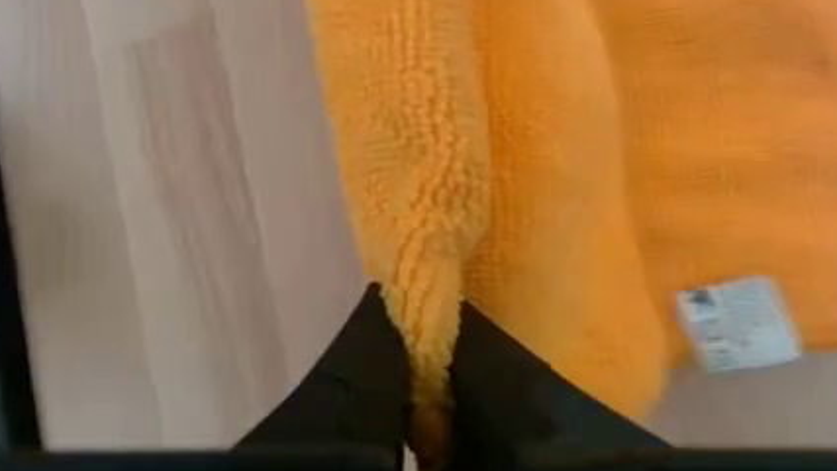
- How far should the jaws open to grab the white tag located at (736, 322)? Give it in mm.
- The white tag located at (736, 322): about 24 mm.
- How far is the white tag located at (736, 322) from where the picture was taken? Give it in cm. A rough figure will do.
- It's about 16 cm away.
